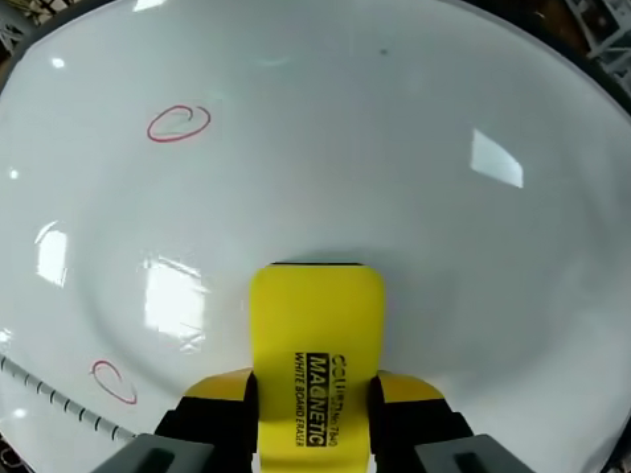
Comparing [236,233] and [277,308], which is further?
[236,233]

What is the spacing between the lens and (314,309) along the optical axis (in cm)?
9.1

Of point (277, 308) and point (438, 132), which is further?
point (438, 132)

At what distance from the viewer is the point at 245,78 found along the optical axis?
0.132m

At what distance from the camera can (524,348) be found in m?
0.117

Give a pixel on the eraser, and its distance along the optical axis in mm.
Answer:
(316, 353), 89 mm

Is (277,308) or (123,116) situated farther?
(123,116)

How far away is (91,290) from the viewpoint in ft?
0.411

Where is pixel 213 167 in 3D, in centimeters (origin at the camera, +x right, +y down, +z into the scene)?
(-5.0, -3.5, 12.8)

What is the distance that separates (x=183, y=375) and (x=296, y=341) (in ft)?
0.259

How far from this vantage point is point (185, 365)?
0.121 meters

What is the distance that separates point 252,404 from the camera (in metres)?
0.076

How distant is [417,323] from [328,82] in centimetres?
12.8

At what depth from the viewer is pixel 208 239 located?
12.6 cm

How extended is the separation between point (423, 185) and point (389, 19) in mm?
115

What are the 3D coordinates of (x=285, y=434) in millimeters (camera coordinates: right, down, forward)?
(-12, 74, 86)

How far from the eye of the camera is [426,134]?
12.7 centimetres

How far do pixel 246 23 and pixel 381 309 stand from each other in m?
0.180
